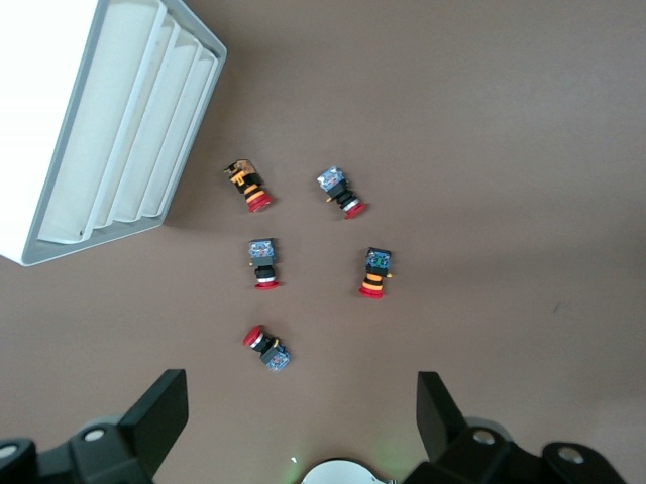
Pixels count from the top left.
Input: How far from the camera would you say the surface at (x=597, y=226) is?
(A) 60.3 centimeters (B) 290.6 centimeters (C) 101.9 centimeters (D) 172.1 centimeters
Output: A
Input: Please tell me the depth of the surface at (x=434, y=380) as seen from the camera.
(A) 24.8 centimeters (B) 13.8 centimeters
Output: B
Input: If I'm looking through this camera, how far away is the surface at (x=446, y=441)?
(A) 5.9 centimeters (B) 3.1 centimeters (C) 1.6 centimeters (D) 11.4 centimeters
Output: D
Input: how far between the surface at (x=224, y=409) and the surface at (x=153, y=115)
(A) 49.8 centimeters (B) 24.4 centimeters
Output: A
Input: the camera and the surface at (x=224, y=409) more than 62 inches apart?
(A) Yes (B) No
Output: B
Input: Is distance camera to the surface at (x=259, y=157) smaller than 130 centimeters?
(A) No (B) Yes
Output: B
